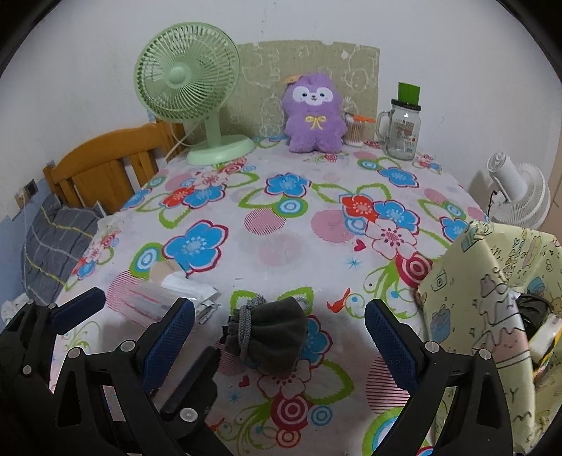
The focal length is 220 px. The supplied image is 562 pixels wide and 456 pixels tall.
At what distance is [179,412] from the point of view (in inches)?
2.30

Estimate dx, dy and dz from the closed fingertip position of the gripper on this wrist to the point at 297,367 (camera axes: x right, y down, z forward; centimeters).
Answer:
(1.3, 6.1, 1.6)

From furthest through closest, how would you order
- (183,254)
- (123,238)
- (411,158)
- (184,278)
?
(411,158) > (123,238) > (183,254) > (184,278)

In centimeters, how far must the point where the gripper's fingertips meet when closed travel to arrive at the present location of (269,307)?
2.3

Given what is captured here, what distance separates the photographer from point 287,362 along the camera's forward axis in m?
0.123

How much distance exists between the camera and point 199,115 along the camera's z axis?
13.97 inches

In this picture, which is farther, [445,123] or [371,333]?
[445,123]

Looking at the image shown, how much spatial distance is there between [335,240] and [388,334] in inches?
6.62

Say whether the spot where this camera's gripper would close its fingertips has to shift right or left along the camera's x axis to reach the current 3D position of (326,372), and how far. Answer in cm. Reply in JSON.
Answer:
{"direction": "right", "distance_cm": 3.5}

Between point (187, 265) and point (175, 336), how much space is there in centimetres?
15.4

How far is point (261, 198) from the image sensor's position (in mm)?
318

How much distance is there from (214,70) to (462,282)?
1.446ft

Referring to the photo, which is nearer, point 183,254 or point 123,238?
point 183,254

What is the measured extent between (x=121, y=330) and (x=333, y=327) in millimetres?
210

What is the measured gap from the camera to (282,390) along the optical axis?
0.132 meters

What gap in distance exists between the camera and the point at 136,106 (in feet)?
1.587

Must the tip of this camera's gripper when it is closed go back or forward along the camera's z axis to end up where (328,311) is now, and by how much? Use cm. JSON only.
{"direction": "forward", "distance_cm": 5.0}

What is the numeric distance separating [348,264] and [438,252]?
126 millimetres

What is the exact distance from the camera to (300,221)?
10.72 inches

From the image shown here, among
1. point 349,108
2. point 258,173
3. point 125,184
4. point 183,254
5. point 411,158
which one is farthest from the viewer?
point 125,184

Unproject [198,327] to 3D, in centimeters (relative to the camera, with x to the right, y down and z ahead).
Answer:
(-7.2, 7.8, 17.3)

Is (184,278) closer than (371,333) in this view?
No

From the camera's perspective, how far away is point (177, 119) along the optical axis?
13.77 inches

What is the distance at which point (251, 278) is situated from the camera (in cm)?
21.2

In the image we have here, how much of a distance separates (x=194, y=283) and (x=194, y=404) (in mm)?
134

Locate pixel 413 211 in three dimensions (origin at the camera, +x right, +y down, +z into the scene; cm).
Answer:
(20.2, -4.3, 27.8)

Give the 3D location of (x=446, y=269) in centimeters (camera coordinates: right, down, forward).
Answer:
(12.7, 2.2, 12.7)
